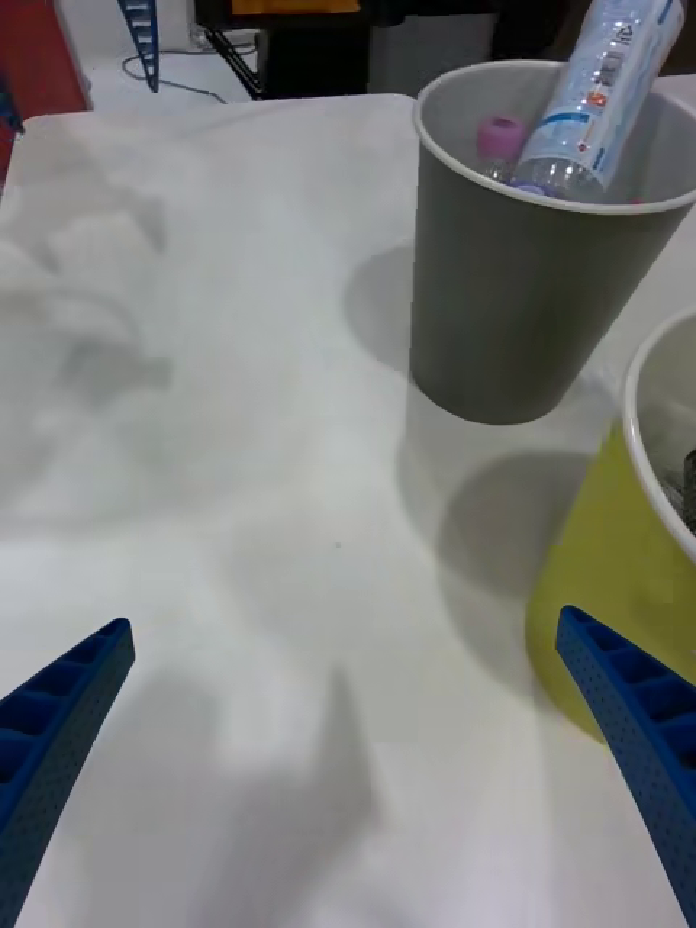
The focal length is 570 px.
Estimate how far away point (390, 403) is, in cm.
53.5
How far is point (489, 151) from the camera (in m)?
0.398
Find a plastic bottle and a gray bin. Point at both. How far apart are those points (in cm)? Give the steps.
Plastic bottle: pixel (602, 79), depth ≈ 36.8 cm
Gray bin: pixel (529, 290), depth ≈ 38.5 cm
Gap across the image ≈ 14.1 cm
Depth gap = 38.5 − 36.8 = 1.7 cm
Distance = √(gap across the image² + depth gap²) = √(14.1² + 1.7²) = 14.2 cm
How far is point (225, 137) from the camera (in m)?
0.798
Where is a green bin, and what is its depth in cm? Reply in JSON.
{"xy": [631, 580], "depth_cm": 25.9}
